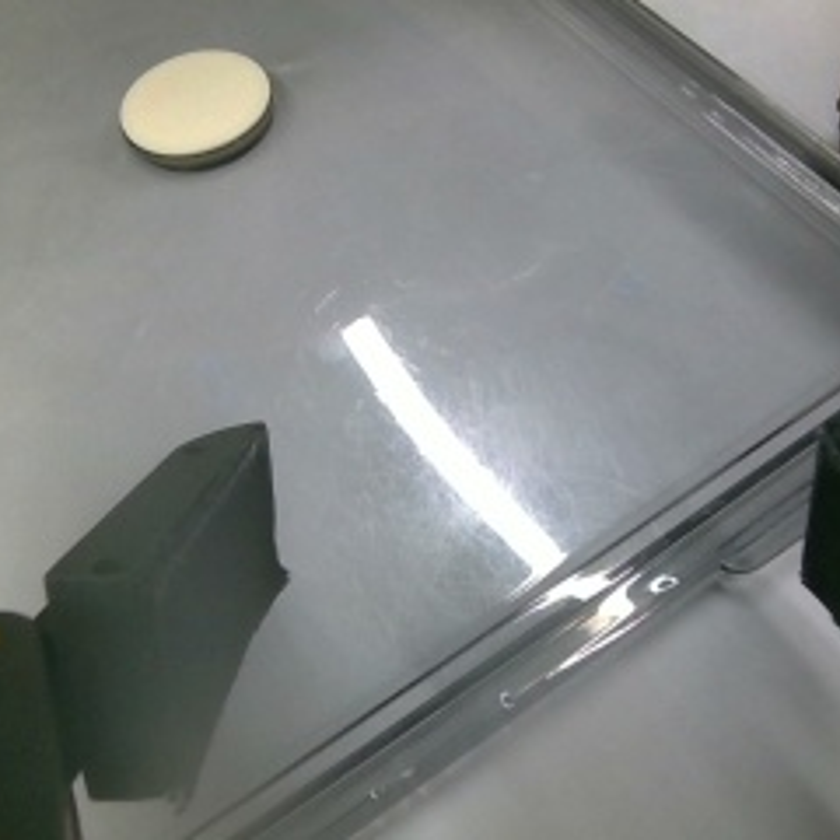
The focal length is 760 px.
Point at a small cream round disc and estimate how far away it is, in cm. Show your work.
Pixel: (194, 106)
Edge pixels: (128, 132), (271, 85)
Span in the image = sqrt((271 - 128)**2 + (132 - 85)**2) = 151 px
Physical span ~ 3.4 cm
Distance = focal length * physical span / span in the image = 760 * 3.4 / 151 = 17.1 cm
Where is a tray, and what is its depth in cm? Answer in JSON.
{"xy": [540, 285], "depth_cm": 14.9}
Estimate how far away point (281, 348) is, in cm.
14.7
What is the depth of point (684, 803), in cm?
10.5
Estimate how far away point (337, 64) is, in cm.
18.6
